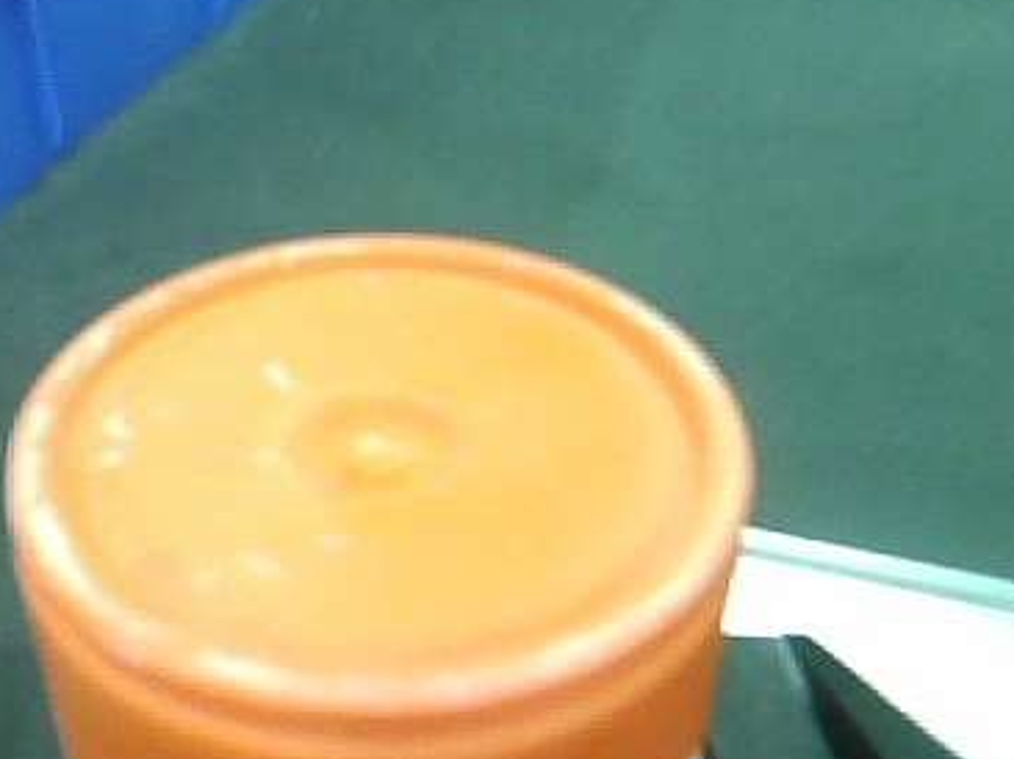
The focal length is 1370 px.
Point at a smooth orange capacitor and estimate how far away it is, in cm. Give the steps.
Position in the image: (378, 511)
Endpoints: (42, 650), (716, 650)
Apparent size = 716 - 42 = 674 px
True size ~ 3.7 cm
Depth = focal length * true size / apparent size = 1370 * 3.7 / 674 = 7.5 cm
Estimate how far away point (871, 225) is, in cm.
61.3
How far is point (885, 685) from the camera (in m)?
0.400
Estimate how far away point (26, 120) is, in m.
0.670
